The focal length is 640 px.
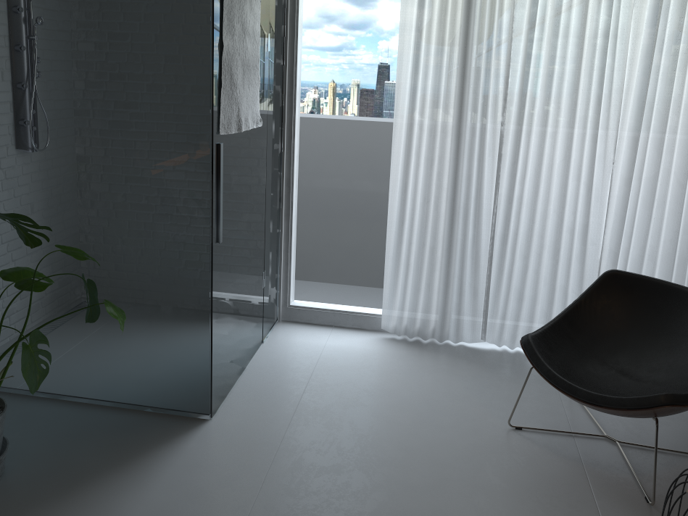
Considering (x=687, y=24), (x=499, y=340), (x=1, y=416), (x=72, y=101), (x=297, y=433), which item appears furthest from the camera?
(x=499, y=340)

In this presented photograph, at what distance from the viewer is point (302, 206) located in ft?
13.1

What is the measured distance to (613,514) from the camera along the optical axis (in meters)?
2.53

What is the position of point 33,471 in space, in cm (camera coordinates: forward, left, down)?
(261, 123, 84)

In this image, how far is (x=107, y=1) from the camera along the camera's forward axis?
2552mm

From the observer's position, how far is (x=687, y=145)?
3.38 meters

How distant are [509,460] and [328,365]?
1132mm

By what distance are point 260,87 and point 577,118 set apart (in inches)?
68.7

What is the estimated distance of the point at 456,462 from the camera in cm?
280

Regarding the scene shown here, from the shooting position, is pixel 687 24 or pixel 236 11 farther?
pixel 687 24

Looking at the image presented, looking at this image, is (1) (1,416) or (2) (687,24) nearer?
(1) (1,416)

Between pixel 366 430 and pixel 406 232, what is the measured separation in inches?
50.1

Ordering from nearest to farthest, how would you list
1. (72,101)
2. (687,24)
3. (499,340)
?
(72,101), (687,24), (499,340)

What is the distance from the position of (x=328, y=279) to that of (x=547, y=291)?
133 cm

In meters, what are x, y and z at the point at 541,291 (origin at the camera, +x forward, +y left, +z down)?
(3.80, -1.16, 0.20)

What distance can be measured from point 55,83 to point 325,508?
206cm

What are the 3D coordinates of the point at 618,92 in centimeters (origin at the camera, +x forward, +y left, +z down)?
(338, -147, -89)

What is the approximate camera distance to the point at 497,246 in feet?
12.3

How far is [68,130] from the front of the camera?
274 centimetres

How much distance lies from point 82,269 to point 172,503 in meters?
1.11

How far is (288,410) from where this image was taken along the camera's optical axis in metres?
3.13

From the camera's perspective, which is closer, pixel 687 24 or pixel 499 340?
pixel 687 24

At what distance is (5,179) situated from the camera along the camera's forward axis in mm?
2856
